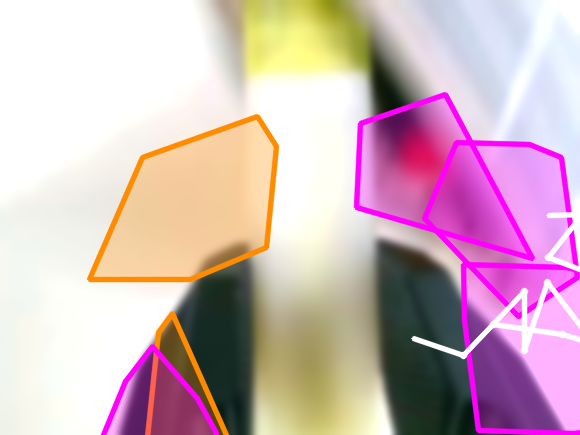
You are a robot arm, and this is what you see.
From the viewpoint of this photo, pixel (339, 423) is 8.6 cm away.
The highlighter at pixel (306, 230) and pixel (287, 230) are 0.3 cm apart.
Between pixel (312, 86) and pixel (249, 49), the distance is 1.5 cm.
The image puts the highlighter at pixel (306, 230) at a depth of 8.7 cm.
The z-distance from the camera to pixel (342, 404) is 8.6 cm.
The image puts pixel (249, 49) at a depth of 9.2 cm.
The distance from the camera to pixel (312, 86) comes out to 9.1 cm.
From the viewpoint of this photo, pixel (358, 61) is 9.3 cm away.
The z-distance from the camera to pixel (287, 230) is 8.7 cm.
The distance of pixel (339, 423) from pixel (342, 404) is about 0.4 cm.
